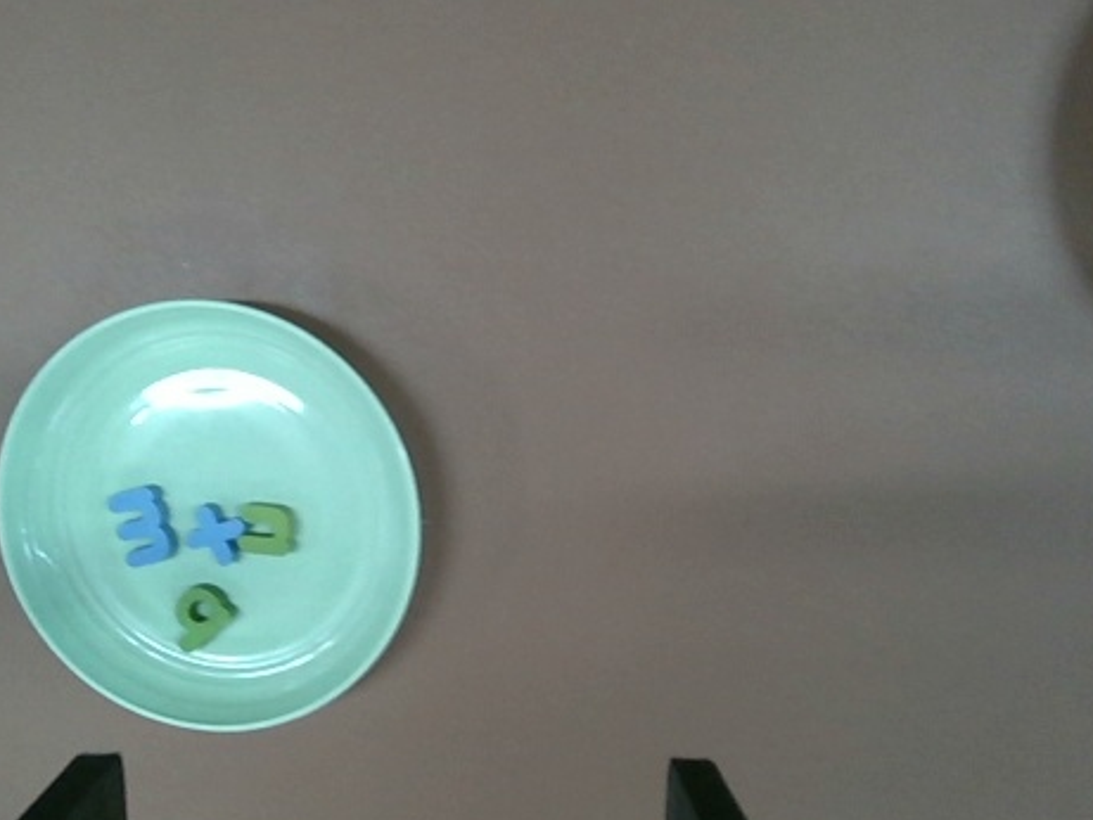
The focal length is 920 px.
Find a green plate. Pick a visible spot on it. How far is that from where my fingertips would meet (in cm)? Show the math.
Where the fingertips would meet: at (395, 810), depth ≈ 16.4 cm
Green plate: at (205, 498), depth ≈ 43.8 cm
Forward = object depth - fingertip depth = 43.8 - 16.4 = 27.4 cm
Right of the fingertips ≈ -10.8 cm
Down from the fingertips ≈ -4.5 cm
Straight-line distance = √(forward² + right² + down²) = √(27.4² + (-10.8)² + (-4.5)²) = 29.8 cm
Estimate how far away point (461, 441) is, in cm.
42.2
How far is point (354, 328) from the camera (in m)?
0.419
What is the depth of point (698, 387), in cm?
40.6
